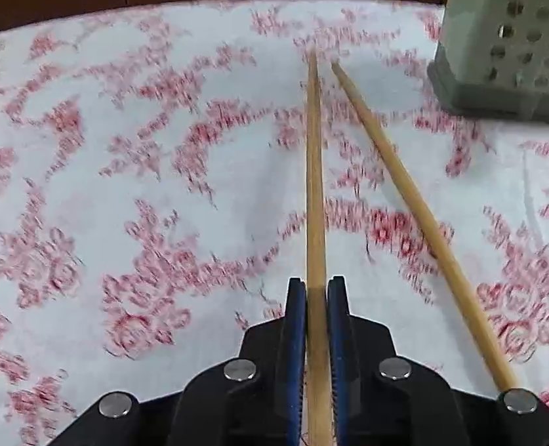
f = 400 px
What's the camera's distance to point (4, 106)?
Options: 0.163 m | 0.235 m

0.235 m

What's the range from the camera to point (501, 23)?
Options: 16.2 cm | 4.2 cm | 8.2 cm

16.2 cm

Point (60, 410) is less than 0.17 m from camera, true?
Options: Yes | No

Yes

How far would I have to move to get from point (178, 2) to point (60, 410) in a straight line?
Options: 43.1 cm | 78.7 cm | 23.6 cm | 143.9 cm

143.9 cm

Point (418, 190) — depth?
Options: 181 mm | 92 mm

181 mm

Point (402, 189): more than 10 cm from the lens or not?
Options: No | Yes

Yes

